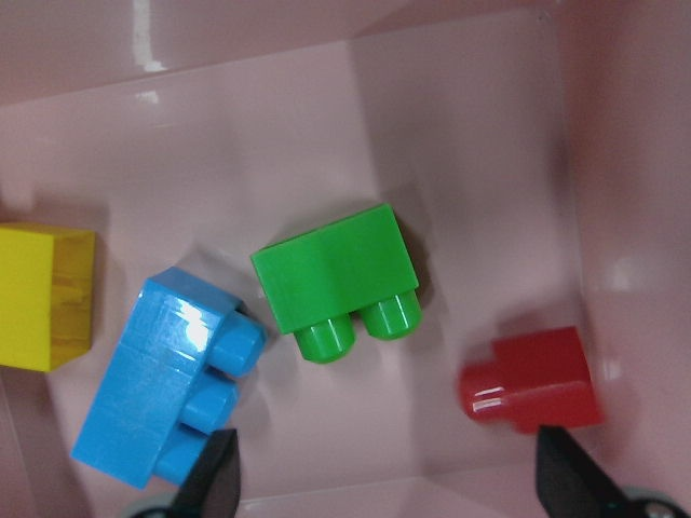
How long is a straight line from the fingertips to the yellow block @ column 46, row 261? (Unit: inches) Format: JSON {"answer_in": 6.6}
